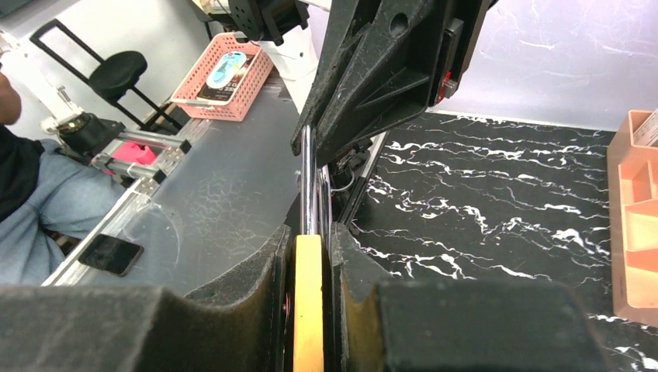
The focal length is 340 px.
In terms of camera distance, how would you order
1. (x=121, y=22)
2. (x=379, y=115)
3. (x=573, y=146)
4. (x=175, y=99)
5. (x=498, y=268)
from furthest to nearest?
1. (x=121, y=22)
2. (x=175, y=99)
3. (x=573, y=146)
4. (x=498, y=268)
5. (x=379, y=115)

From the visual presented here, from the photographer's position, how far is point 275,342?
10.2 cm

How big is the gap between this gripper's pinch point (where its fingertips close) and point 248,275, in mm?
65

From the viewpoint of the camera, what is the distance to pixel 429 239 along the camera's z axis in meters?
0.59

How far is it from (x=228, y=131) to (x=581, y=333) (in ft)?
3.12

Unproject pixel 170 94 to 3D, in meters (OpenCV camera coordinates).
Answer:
(-1.177, -0.705, 2.472)

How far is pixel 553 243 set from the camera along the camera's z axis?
53.5 cm

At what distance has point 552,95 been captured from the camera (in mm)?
685

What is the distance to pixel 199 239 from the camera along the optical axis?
713 mm

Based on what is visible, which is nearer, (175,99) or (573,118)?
(573,118)

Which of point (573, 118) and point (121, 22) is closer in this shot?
point (573, 118)

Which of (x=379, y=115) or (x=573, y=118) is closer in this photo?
(x=379, y=115)

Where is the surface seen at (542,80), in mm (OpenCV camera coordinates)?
(428, -219, 668)

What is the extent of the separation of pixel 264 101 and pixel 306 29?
0.51 metres

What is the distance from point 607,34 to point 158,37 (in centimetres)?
251.5

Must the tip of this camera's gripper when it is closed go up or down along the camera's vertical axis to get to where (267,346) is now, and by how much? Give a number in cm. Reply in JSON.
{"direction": "down", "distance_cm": 2.6}

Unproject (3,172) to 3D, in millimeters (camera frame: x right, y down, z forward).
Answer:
(-841, -44, 859)

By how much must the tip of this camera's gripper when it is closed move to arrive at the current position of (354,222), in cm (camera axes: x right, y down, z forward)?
(5.6, 4.6, 49.4)

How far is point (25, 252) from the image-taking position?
33.32 inches

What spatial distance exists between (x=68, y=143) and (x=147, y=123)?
1432 mm

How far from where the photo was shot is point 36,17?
1.68 metres

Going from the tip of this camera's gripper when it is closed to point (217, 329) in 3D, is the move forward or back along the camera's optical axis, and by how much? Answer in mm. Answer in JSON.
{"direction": "back", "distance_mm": 97}

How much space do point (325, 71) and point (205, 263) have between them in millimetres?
594

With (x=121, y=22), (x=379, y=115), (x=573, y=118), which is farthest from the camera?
(x=121, y=22)

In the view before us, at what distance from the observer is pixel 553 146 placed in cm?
64.8

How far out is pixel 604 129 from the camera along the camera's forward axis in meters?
0.65

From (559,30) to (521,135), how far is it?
0.640 ft
